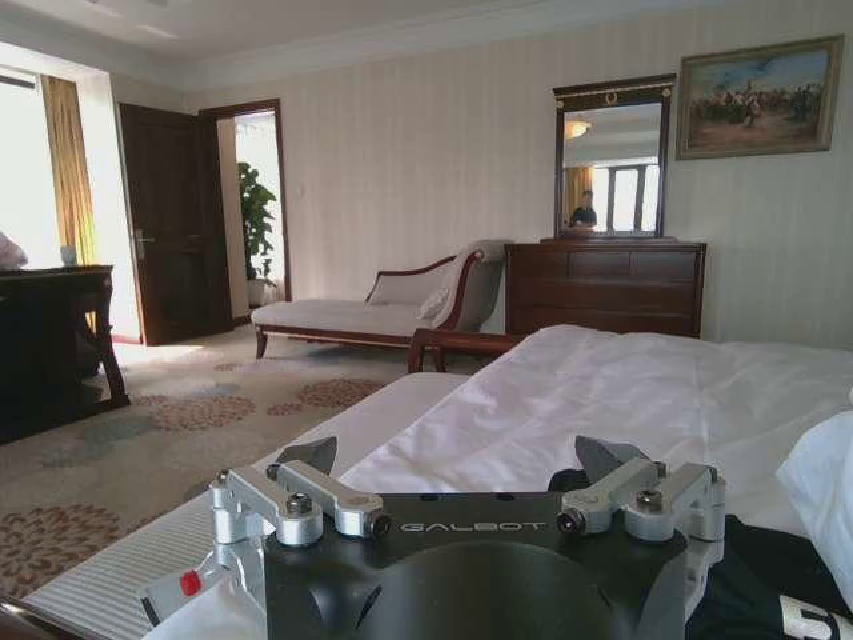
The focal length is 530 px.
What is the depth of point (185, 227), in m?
4.562
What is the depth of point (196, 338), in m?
4.645
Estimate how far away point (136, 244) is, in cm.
422.7
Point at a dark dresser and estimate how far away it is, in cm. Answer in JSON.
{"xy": [608, 286], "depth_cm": 310.6}
